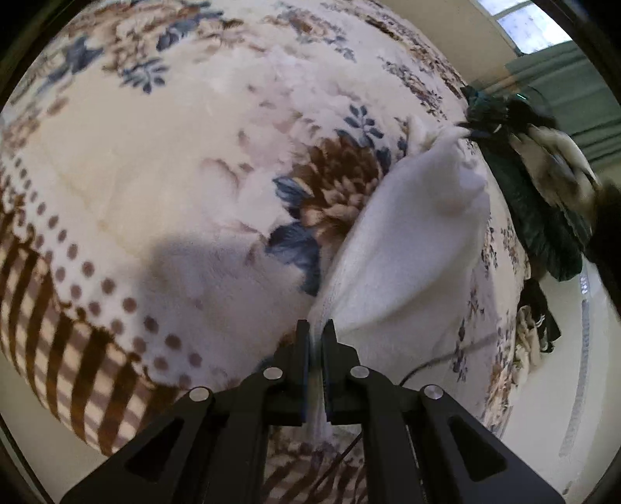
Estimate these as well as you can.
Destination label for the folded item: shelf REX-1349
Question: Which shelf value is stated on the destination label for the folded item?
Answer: REX-1349

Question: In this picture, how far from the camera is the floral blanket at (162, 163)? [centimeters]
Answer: 13 cm.

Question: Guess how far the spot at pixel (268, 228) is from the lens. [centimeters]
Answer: 17 cm.

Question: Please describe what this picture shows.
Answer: A black two-fingered gripper is positioned at a white piece of fabric lying on a floral bedspread with a brown striped and dotted border, with dark items and a greenish curtain in the background.

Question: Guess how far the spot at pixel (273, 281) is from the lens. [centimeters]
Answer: 17 cm.

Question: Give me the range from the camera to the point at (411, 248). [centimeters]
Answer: 21 cm.

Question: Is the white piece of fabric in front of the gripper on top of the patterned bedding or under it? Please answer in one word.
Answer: On

